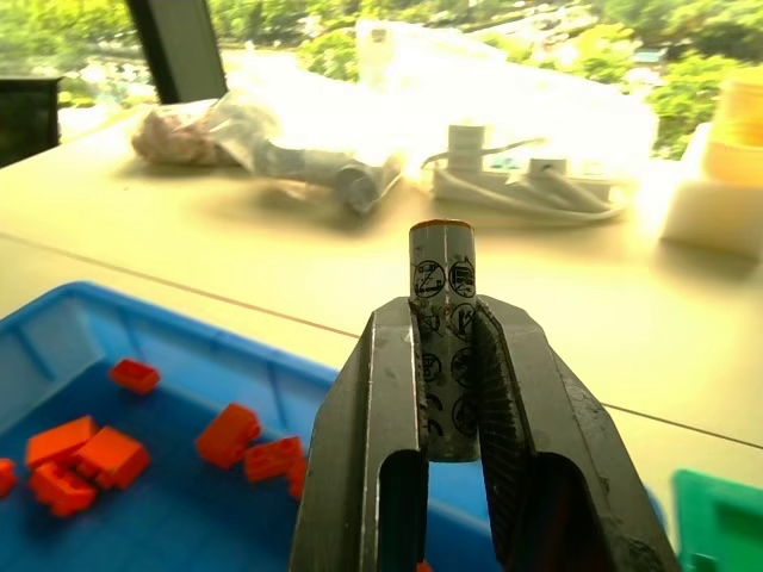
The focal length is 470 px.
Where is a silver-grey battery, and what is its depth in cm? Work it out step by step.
Pixel: (444, 291)
Endpoints: (441, 220), (446, 460)
Apparent size = √((446 - 441)² + (460 - 220)²) = 240 px
Real size ≈ 4.9 cm
Depth = focal length × real size / apparent size = 470 × 4.9 / 240 = 9.6 cm
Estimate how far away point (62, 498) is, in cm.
23.2
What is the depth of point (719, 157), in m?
0.35
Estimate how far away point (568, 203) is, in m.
0.42
